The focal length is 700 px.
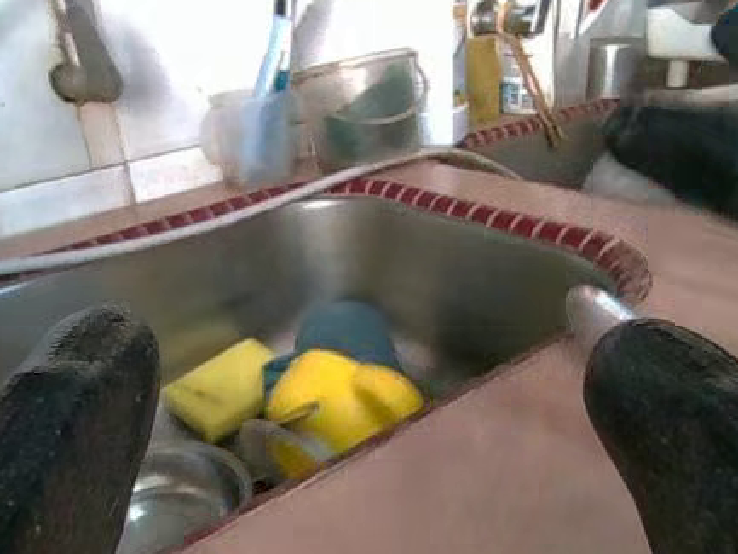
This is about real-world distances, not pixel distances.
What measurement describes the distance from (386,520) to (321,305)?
15.99 inches

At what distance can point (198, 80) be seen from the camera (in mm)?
602

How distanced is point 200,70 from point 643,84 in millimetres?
581

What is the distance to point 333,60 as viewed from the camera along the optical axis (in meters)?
0.688

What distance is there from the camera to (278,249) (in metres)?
0.588

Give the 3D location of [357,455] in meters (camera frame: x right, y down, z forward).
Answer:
(-0.005, 0.066, 0.251)

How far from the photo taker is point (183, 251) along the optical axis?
0.531 meters

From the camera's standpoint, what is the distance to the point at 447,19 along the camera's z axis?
641 mm

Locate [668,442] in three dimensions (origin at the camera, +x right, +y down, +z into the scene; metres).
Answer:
(0.035, 0.020, 0.082)

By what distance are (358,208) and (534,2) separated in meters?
0.342

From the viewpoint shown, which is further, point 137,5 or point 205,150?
point 205,150

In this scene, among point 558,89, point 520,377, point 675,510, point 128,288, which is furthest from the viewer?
point 558,89

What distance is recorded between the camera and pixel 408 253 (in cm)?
57.0

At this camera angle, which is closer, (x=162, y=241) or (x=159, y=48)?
(x=162, y=241)

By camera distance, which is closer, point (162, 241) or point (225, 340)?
point (162, 241)

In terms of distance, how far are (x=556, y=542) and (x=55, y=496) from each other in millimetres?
178

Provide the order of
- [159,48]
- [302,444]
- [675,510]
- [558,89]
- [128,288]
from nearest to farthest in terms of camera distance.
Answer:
1. [675,510]
2. [302,444]
3. [128,288]
4. [159,48]
5. [558,89]

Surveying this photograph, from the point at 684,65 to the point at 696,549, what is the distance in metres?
0.915

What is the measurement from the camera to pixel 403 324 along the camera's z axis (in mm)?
593

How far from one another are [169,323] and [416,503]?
362 mm

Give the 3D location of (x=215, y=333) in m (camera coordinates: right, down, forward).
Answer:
(-0.130, 0.047, 0.570)

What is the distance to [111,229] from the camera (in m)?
0.536

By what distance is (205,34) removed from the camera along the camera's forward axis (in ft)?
1.954
